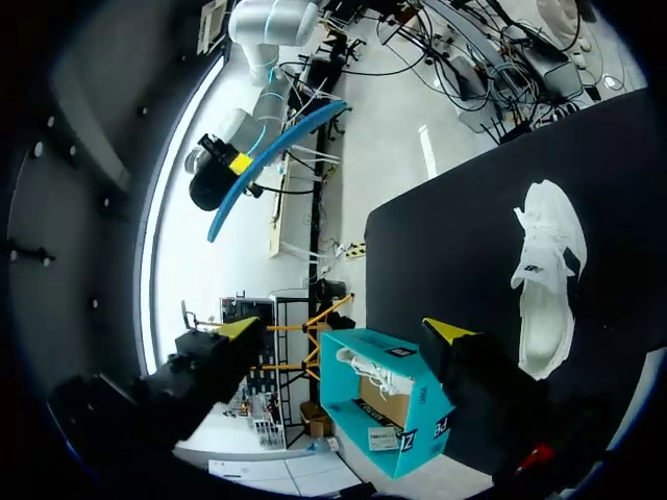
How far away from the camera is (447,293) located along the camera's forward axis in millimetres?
430

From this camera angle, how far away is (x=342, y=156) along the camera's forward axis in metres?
2.901

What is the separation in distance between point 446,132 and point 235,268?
289.2cm

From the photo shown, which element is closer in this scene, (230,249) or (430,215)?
(430,215)

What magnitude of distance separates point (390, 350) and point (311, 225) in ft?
10.272

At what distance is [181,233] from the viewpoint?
250.6 centimetres

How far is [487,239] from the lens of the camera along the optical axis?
1.155 feet

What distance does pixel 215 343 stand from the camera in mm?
67

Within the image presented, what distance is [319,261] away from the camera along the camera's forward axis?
328.0 cm

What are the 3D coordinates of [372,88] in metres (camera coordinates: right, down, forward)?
(0.438, -2.027, 2.291)

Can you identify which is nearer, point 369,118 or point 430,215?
point 430,215

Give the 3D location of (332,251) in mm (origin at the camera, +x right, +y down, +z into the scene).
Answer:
(-75, 91, 2897)

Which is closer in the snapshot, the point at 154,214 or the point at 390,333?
the point at 390,333

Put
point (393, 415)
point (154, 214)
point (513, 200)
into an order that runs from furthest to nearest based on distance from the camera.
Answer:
point (154, 214)
point (393, 415)
point (513, 200)

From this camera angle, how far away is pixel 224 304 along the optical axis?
2.399m

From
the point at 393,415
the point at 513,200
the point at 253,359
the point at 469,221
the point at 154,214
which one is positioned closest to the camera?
the point at 253,359

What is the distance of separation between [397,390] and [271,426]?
3321 mm

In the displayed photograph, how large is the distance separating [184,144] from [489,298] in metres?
3.951

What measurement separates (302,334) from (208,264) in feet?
5.523

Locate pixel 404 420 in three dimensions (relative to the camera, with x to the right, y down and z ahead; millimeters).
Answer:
(184, 489, 444)

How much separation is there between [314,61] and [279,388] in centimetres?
552.7

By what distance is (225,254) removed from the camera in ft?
9.019

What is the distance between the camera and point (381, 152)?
6.742 feet
